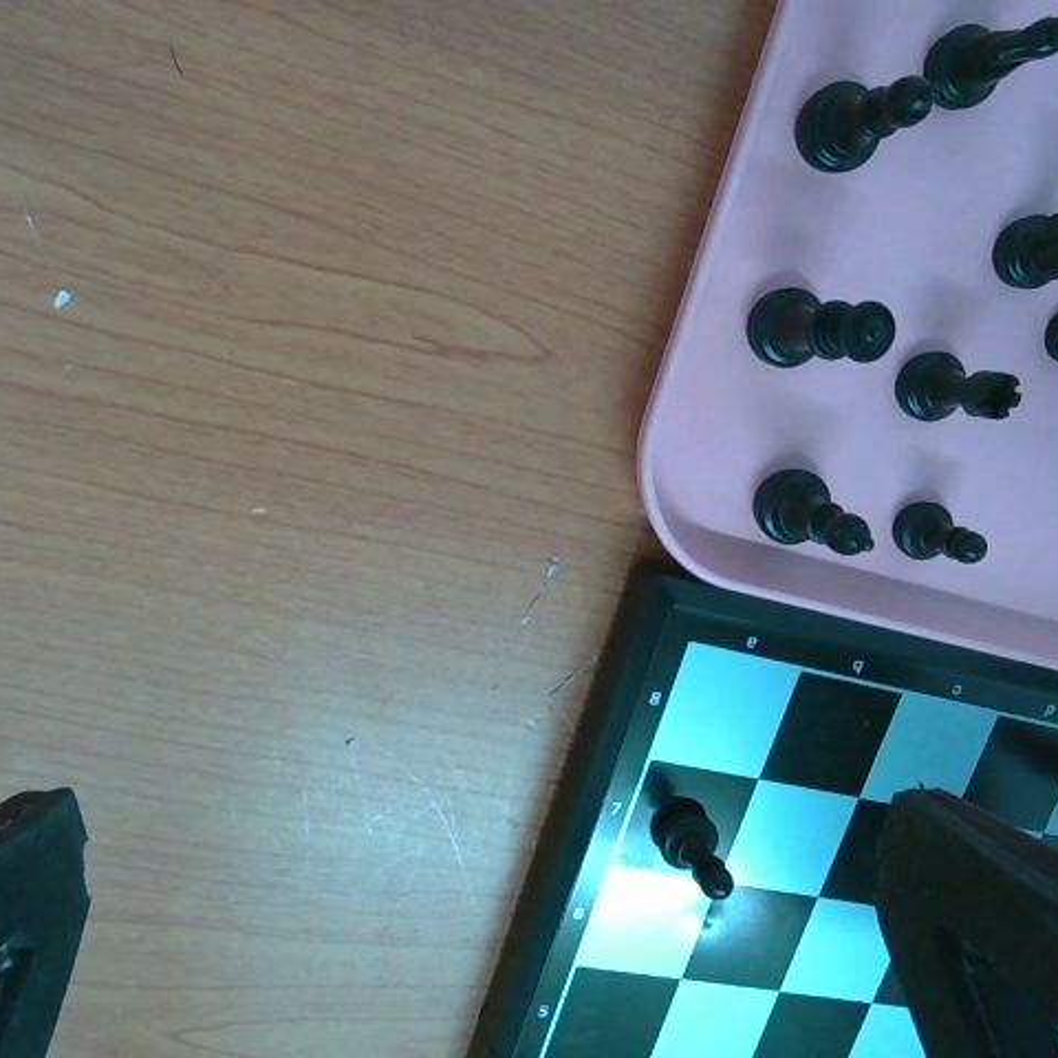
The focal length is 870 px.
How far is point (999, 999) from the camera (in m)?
0.079
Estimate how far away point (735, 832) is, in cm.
23.0
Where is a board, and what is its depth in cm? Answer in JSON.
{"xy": [776, 715], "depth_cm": 22.3}
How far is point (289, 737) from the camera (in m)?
0.219
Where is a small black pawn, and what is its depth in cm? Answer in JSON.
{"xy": [840, 126], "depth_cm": 19.2}
